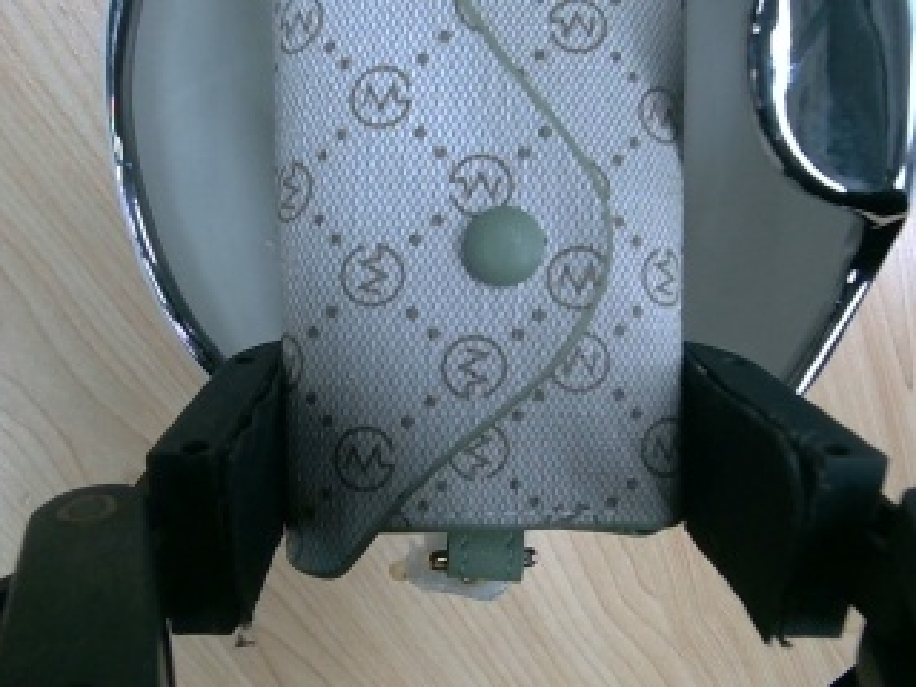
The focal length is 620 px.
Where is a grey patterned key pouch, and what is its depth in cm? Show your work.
Pixel: (476, 164)
Edges: (284, 289), (679, 289)
Size in pixels = 679 - 284 = 395 px
Physical size ≈ 5.2 cm
Depth = focal length · physical size / size in pixels = 620 · 5.2 / 395 = 8.2 cm
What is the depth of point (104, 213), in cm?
15.9
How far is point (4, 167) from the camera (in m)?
0.15
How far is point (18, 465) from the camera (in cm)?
16.7
